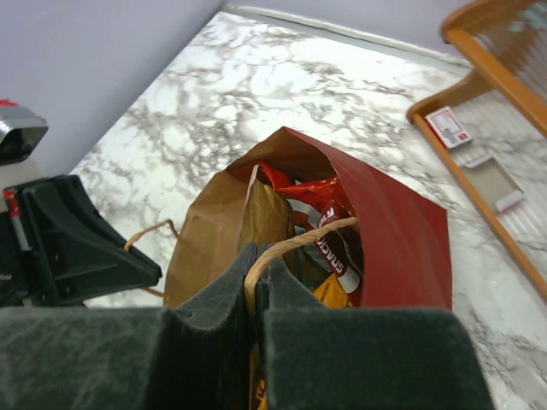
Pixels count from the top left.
[INFO] depth reading for point [391, 170] (centimetres): 52.7
[INFO] closest to lens, point [81, 53] or point [199, 318]: point [199, 318]
[INFO] camera range to point [524, 357] (centimetres): 37.7
[INFO] point [48, 44] vs point [24, 195] closest: point [24, 195]
[INFO] d(point [24, 195], point [81, 53]) (centimetres): 61.3
